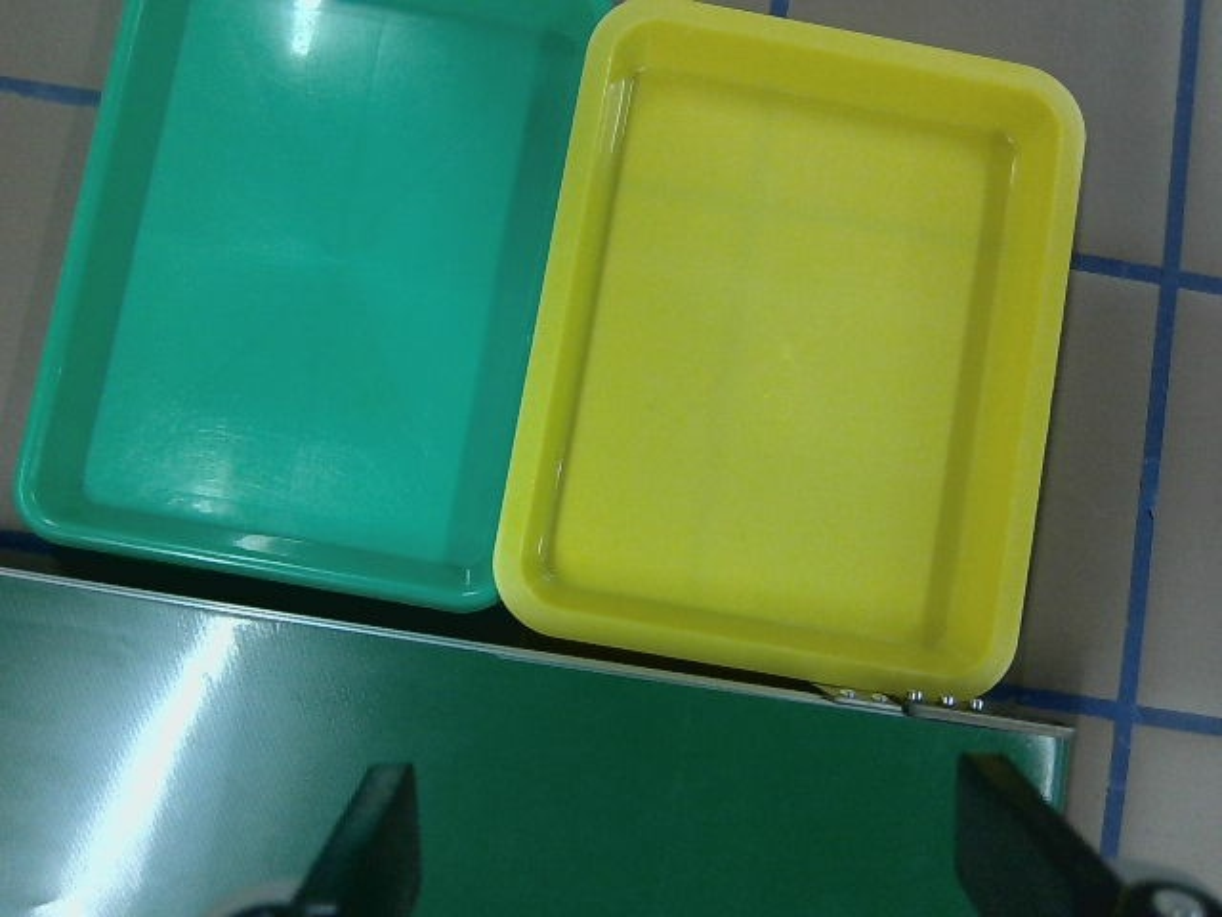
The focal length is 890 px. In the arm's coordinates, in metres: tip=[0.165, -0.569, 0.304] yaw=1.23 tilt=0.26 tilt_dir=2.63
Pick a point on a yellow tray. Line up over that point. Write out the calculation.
Yellow tray: pixel (778, 449)
Spot straight below the gripper: (622, 663)
Offset right in the image ≈ 0.087 m
Offset up in the image ≈ 0.103 m
Image right, in the arm's axes = (cos(yaw), sin(yaw)) = (cos(1.23), sin(1.23)) = (0.334, 0.942)
Image up, in the arm's axes = (-sin(yaw), cos(yaw)) = (-0.942, 0.334)
Move = offset right × image right + offset up × image up = 0.087 × (0.334, 0.942) + 0.103 × (-0.942, 0.334) = (-0.068, 0.116) m
Goal = tip + move = (0.165, -0.569) + (-0.068, 0.116) = (0.097, -0.453) m
Distance to move = √((-0.068)² + 0.116²) = 0.134 m
Lined up already (within 0.02 m)? 0.134 ≥ 0.02, so no
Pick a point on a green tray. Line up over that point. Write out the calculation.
Green tray: pixel (277, 396)
Spot straight below the gripper: (622, 663)
Offset right in the image ≈ -0.173 m
Offset up in the image ≈ 0.136 m
Image right, in the arm's axes = (cos(yaw), sin(yaw)) = (cos(1.23), sin(1.23)) = (0.334, 0.942)
Image up, in the arm's axes = (-sin(yaw), cos(yaw)) = (-0.942, 0.334)
Move = offset right × image right + offset up × image up = -0.173 × (0.334, 0.942) + 0.136 × (-0.942, 0.334) = (-0.186, -0.118) m
Goal = tip + move = (0.165, -0.569) + (-0.186, -0.118) = (-0.021, -0.687) m
Distance to move = √((-0.186)² + (-0.118)²) = 0.220 m
Lined up already (within 0.02 m)? 0.220 ≥ 0.02, so no
